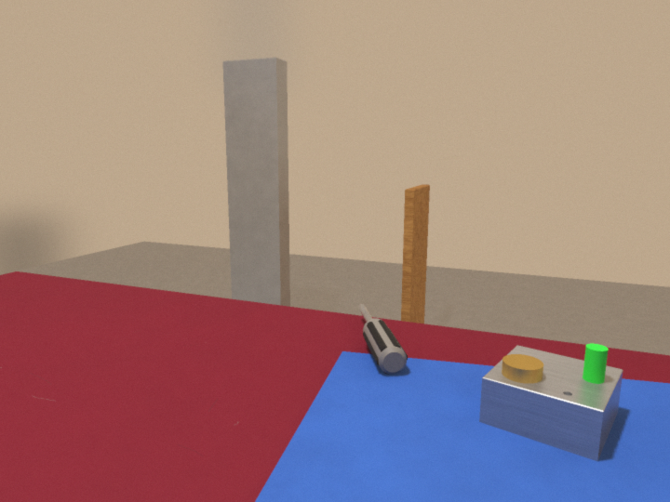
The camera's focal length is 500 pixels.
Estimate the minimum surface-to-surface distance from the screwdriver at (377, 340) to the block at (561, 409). 3.0 inches.
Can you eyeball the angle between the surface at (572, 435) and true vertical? 0 degrees.
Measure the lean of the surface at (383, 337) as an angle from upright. 81 degrees.
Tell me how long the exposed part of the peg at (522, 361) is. 0.4 inches.
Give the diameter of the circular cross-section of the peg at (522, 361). 1.0 inches.
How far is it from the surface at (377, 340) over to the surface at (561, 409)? 6.4 inches.
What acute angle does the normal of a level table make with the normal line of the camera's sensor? 79 degrees.
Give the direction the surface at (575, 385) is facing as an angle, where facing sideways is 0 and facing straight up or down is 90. 90 degrees.
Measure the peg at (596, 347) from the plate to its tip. 0.9 inches.
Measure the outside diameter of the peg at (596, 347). 0.5 inches.
